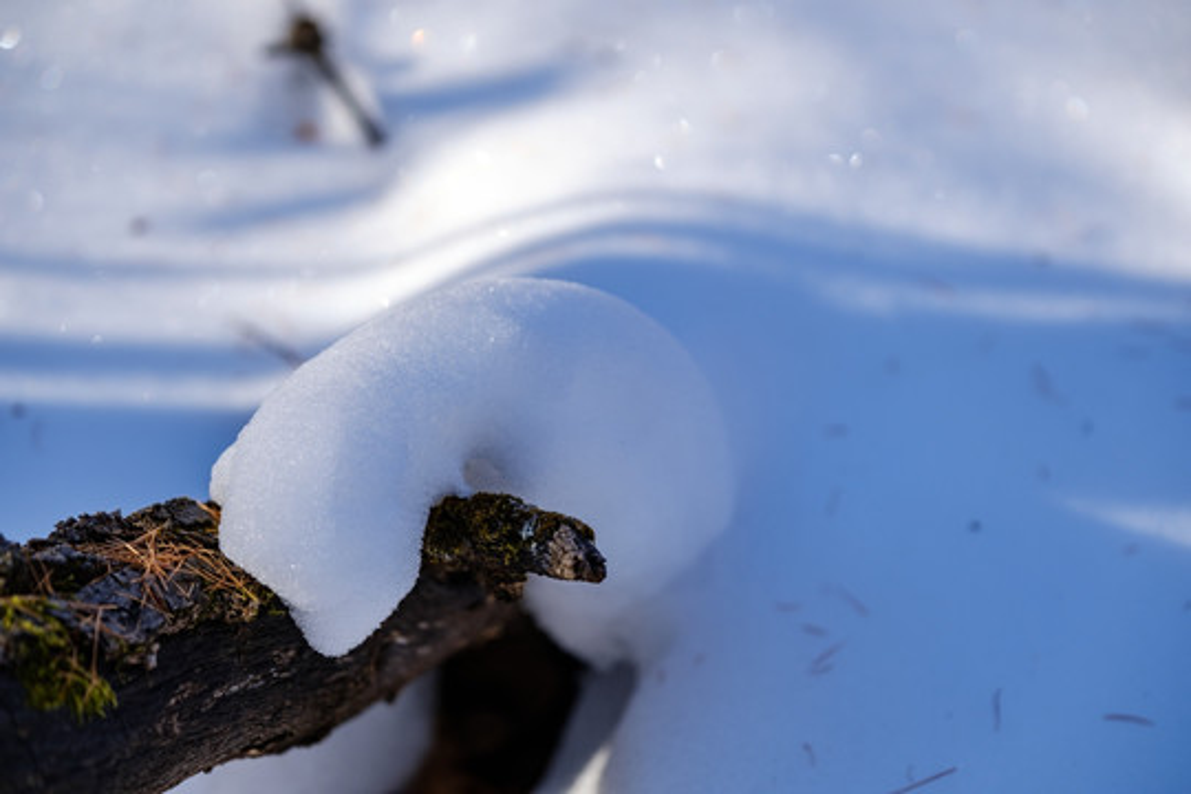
Looking at the picture, what's the actual width of the snow crust located at (470,433) (cm)?
About 23 centimetres.

From where this photo was taken, how far away is the small twig located at (327,69) (cm)?
About 73 centimetres.

